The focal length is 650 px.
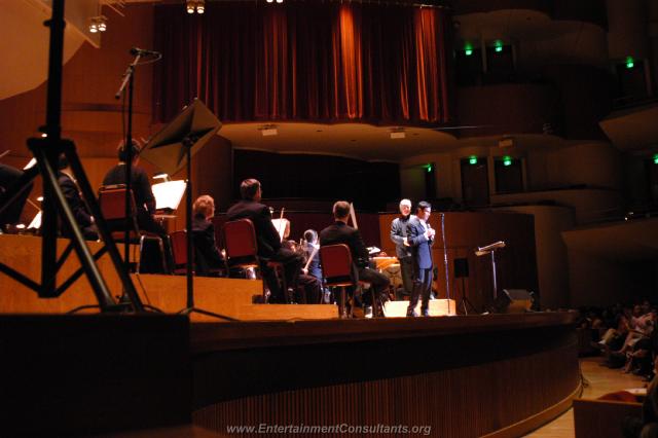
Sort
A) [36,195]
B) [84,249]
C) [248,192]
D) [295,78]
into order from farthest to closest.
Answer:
1. [295,78]
2. [36,195]
3. [248,192]
4. [84,249]

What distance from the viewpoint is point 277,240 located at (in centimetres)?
561

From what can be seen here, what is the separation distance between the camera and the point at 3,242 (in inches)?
133

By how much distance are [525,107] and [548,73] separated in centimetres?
164

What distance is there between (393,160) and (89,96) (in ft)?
29.2

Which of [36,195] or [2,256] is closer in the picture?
[2,256]

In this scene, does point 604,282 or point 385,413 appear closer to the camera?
point 385,413

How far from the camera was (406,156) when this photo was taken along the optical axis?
1762 cm

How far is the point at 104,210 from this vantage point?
4.48 m

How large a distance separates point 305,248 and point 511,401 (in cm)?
370

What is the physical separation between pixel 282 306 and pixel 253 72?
27.6 feet

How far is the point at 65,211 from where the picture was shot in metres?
1.59

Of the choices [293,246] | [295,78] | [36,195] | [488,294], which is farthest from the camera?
[488,294]

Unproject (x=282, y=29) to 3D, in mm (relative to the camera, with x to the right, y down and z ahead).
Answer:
(-903, -3660, 12602)

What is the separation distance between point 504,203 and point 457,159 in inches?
64.9

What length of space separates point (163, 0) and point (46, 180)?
33.8 feet

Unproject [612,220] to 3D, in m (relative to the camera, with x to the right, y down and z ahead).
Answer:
(7.03, 0.04, 16.22)

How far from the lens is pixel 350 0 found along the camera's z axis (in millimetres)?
13125

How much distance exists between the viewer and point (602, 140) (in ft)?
54.4

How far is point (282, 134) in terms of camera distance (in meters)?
14.1

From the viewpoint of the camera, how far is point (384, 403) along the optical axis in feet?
11.9

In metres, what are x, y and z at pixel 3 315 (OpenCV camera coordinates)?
(-0.59, 0.17, 1.18)

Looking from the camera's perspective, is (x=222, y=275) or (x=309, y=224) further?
(x=309, y=224)
